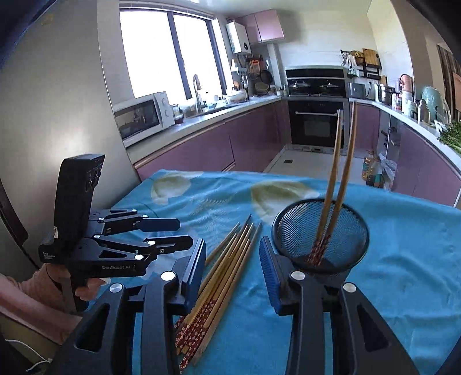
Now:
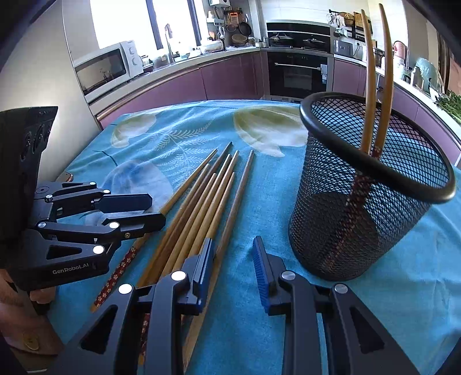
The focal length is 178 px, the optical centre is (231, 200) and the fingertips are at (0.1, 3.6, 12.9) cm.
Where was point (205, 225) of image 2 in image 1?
[227, 276]
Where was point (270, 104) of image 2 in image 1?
[279, 178]
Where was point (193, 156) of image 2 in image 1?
[219, 224]
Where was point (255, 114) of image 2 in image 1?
[267, 189]
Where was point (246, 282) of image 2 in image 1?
[250, 309]
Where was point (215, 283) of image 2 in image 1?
[226, 308]
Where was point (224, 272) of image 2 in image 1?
[233, 301]
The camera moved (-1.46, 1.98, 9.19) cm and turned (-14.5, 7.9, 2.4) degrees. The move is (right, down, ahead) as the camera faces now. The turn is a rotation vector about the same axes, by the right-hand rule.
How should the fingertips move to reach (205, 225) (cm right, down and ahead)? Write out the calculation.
Same point in image 1: (227, 276)
Lens distortion: small
With the camera's turn undone = (227, 276) rotated by (14.5, -7.9, -2.4) degrees = (205, 228)
Parallax in y = 228 - 225 = 3 px, too small to triangulate
Depth by eye ≈ 14.3 cm
Right of the camera = (x - centre x) * depth / focal length = (205 - 231) * 14.3 / 178 = -2.1 cm
Down from the camera = (y - centre y) * depth / focal length = (225 - 200) * 14.3 / 178 = 2.0 cm
Offset = (right, down, depth) - fingertips = (-2.1, 2.0, 14.3) - (0.1, 3.6, 12.9) = (-2.2, -1.6, 1.4) cm
If I closed now, would that point be between the fingertips? no
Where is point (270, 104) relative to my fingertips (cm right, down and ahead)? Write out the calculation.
Same point in image 1: (279, 178)
Lens distortion: too large to triangulate
Depth by eye ≈ 25.7 cm
Right of the camera ≈ 6.5 cm
Down from the camera ≈ -15.8 cm
Offset = (right, down, depth) - fingertips = (6.5, -15.8, 25.7) - (0.1, 3.6, 12.9) = (6.4, -19.4, 12.8) cm
If I closed now, would that point be between the fingertips? no
